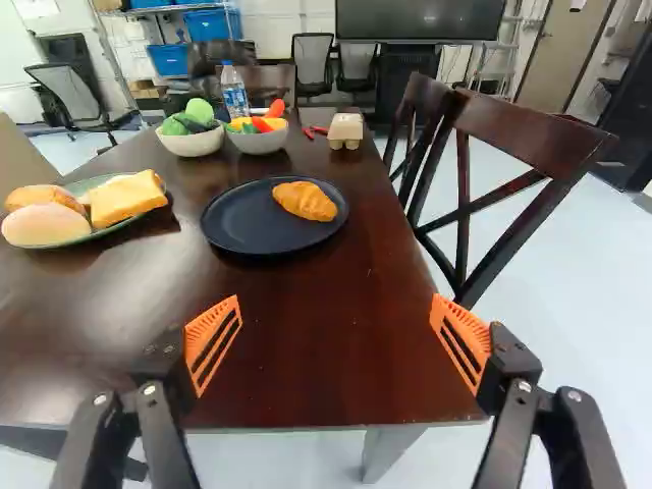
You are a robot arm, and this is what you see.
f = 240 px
Query: How far away from the viewer does the dark plate at (240, 224) sit? Reply in plain English.
Result: Judging by eye, the dark plate at (240, 224) is 41.5cm from the camera.
Query: Give me the range from the camera to the table at (336, 377). Reply in plain English.
Result: The picture puts the table at (336, 377) at a depth of 23.1cm.
Query: How far does the camera sit from the chair at (530, 153)? Reply in plain English.
Result: The chair at (530, 153) lies at roughly 43.0cm from the camera.
Query: How far from the camera would you say pixel (586, 275) is? Reply in plain English.
Result: Pixel (586, 275) lies at roughly 131.4cm from the camera.
